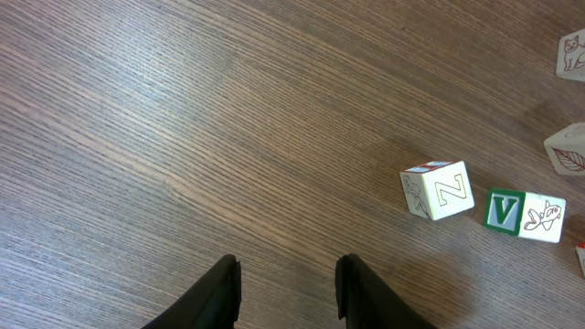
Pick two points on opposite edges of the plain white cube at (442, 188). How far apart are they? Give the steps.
True size: about 4.0 cm
Edge pixels: (406, 198), (468, 181)
Size in pixels = sqrt((468 - 406)^2 + (198 - 181)^2) = 64 px
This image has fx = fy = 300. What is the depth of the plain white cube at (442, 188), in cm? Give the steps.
Depth = focal length * true size / size in pixels = 300 * 4.0 / 64 = 18.8 cm
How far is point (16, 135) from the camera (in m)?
0.18
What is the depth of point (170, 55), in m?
0.19
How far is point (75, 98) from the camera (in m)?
0.18
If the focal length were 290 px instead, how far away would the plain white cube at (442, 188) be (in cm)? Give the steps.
Depth = focal length * true size / size in pixels = 290 * 4.0 / 64 = 18.1 cm
